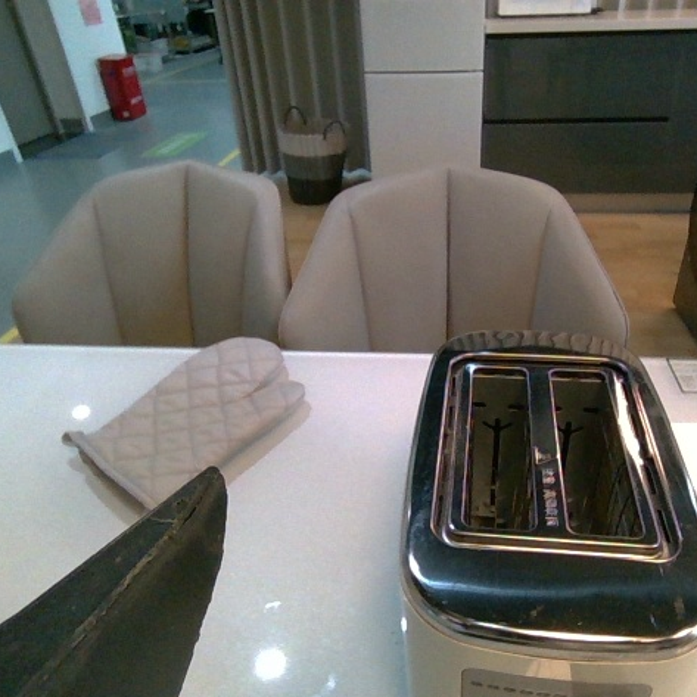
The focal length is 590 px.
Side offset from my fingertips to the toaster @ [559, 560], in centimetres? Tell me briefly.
It's 5.7 centimetres to the right.

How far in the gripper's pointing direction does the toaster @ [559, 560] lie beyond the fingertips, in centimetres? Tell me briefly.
Close to 11.2 centimetres.

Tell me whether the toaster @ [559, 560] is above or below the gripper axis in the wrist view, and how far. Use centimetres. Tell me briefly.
Estimate: 14.5 centimetres down.

